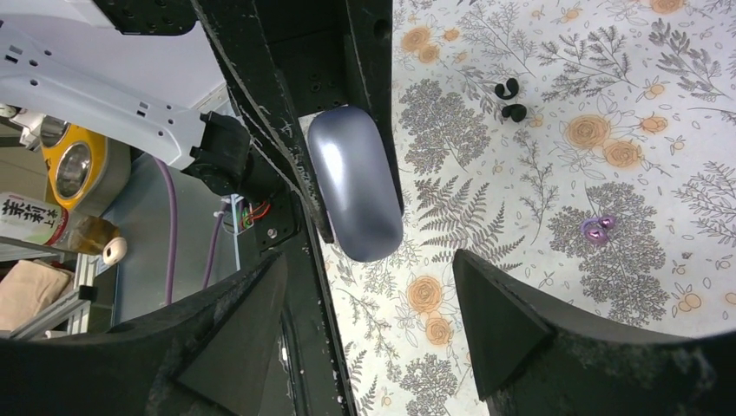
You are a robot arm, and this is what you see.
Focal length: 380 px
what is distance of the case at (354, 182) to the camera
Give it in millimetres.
132 millimetres.
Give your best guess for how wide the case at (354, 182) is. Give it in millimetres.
27 millimetres.
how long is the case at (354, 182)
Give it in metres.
0.059 metres.
